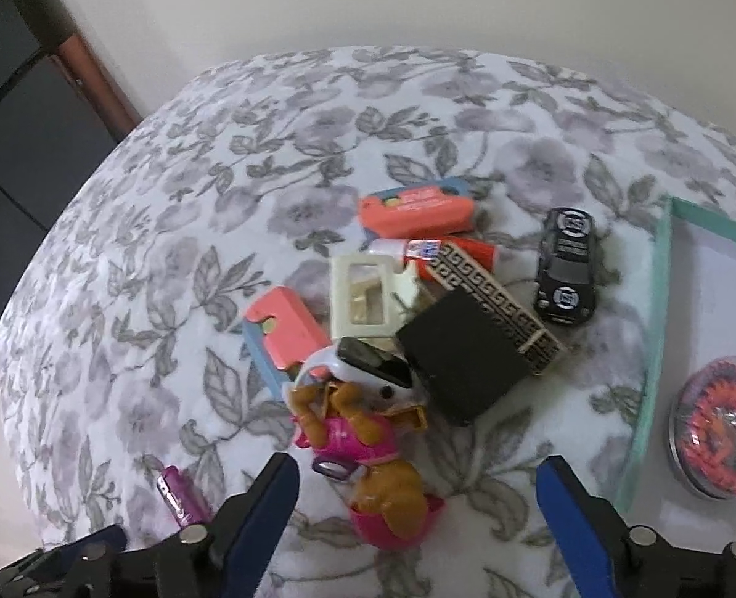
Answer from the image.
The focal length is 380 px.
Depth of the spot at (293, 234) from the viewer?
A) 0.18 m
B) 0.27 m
B) 0.27 m
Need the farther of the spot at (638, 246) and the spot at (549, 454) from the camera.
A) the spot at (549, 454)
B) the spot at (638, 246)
B) the spot at (638, 246)
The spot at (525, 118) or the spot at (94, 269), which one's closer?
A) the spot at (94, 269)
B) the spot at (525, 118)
B) the spot at (525, 118)
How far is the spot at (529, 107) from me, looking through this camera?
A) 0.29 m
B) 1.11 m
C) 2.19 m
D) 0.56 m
A) 0.29 m
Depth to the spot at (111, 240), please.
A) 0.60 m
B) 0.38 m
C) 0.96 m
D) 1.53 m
B) 0.38 m
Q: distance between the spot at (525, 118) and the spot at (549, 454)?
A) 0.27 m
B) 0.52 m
A) 0.27 m
